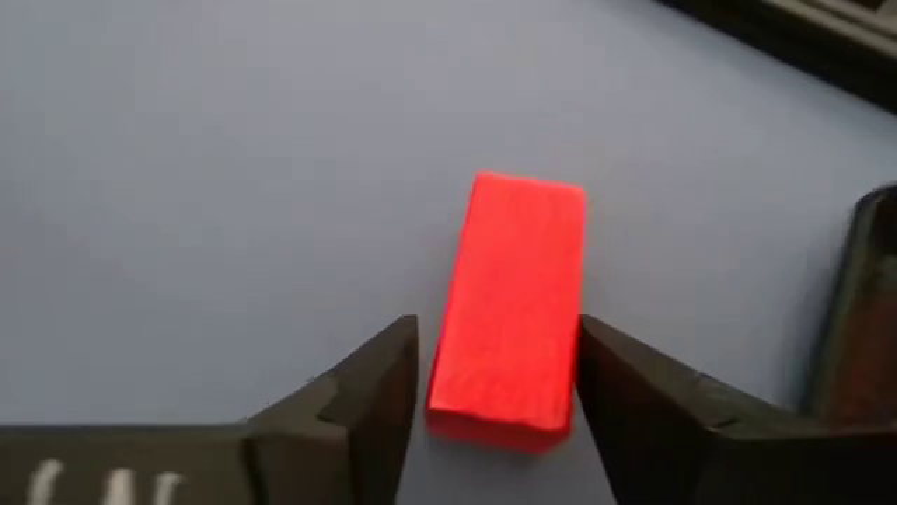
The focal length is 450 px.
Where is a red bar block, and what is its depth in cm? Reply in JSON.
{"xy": [508, 302], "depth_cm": 10.0}
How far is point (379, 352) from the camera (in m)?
0.082
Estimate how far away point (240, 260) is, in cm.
14.1
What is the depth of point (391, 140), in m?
0.167
